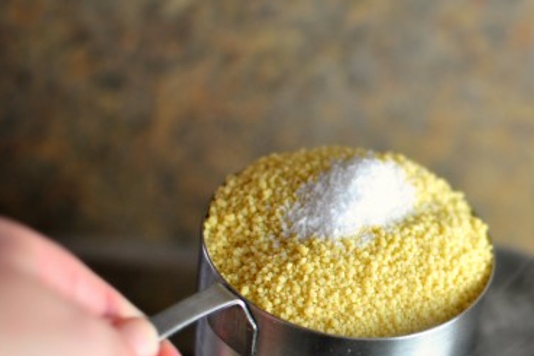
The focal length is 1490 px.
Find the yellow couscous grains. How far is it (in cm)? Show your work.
Location: (348, 265)
Opposite edges: (203, 227), (489, 274)
Size in pixels = √((489 − 203)² + (274 − 227)²) = 290 px
True size ≈ 7.9 cm
Depth = focal length × true size / size in pixels = 1490 × 7.9 / 290 = 40.6 cm
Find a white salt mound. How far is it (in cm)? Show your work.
Location: (350, 200)
Opposite edges: (285, 220), (408, 183)
Size in pixels = √((408 − 285)² + (220 − 183)²) = 128 px
True size ≈ 3.6 cm
Depth = focal length × true size / size in pixels = 1490 × 3.6 / 128 = 41.9 cm
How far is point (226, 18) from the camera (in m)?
0.515
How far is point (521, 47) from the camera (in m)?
0.523
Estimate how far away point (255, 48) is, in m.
0.522
